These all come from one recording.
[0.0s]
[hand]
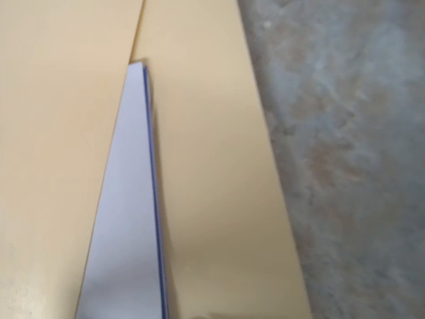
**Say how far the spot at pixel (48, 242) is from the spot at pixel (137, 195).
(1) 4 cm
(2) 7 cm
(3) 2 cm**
(1) 4 cm

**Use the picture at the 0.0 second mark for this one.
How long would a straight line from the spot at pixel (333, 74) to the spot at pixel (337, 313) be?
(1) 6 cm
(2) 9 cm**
(1) 6 cm

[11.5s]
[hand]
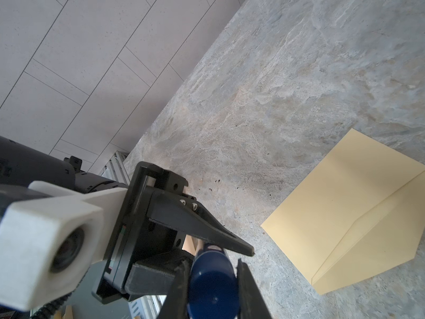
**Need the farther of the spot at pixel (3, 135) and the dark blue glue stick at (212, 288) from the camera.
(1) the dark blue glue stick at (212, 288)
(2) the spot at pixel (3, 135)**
(2) the spot at pixel (3, 135)

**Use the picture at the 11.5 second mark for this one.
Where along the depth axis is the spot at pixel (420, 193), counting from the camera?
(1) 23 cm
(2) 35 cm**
(1) 23 cm

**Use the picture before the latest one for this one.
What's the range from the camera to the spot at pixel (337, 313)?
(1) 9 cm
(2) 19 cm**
(1) 9 cm

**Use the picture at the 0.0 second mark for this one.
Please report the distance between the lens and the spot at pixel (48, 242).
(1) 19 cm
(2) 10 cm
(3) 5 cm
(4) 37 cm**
(2) 10 cm

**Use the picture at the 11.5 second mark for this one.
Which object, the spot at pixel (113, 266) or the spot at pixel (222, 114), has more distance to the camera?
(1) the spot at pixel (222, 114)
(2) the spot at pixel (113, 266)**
(1) the spot at pixel (222, 114)

